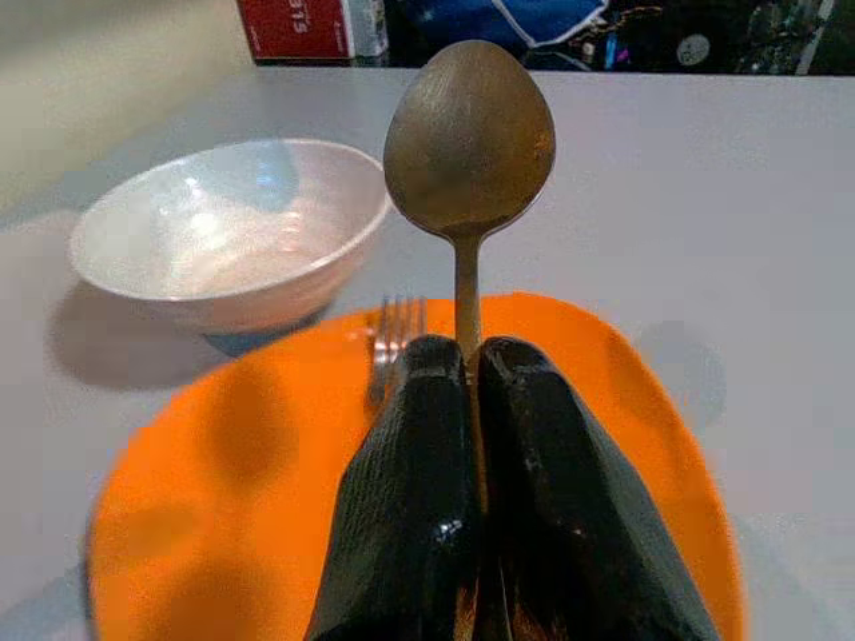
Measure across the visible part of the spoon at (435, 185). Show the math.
Real size ≈ 3.6 cm
Opposite edges: (385, 165), (515, 217)
Size in pixels = √((515 − 385)² + (217 − 165)²) = 140 px
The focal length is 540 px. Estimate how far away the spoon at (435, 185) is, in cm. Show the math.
Depth = focal length × real size / size in pixels = 540 × 3.6 / 140 = 13.9 cm
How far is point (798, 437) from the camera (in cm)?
20.9
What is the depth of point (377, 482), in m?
0.063
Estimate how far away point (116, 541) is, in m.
0.189
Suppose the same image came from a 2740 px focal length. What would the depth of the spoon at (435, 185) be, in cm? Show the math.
Depth = focal length × real size / size in pixels = 2740 × 3.6 / 140 = 70.5 cm
